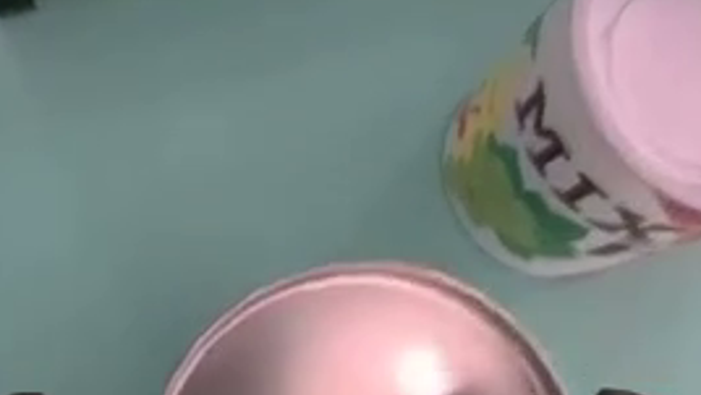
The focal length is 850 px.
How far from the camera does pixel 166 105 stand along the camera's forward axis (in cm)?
23.6

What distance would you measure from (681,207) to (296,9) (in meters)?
0.123

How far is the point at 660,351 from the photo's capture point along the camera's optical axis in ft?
0.792

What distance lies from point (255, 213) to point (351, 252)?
0.028 m

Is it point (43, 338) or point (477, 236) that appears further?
point (477, 236)

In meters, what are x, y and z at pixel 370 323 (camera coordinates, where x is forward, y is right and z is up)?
(0.135, 0.003, -0.020)

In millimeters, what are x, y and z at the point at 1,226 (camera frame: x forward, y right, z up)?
(221, -93, -7)

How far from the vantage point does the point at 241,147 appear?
23.7 centimetres

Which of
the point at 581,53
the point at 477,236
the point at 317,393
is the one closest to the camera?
the point at 317,393

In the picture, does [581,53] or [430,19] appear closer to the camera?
[581,53]

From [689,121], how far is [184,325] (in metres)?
0.128

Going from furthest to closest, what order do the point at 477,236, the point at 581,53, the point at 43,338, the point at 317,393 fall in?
the point at 477,236, the point at 43,338, the point at 581,53, the point at 317,393

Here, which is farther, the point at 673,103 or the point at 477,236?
the point at 477,236

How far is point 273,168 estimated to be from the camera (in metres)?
0.237

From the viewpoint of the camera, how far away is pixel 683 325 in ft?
0.802

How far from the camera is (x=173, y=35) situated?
24.1 centimetres

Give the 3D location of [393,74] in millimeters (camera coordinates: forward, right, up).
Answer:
(249, 11, 34)

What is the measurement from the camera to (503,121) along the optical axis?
0.207 meters

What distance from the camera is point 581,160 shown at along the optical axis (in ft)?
0.592

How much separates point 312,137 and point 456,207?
0.044 metres

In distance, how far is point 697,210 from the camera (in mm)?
169

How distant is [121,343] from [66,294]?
20mm

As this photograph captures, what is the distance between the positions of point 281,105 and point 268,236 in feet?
0.121
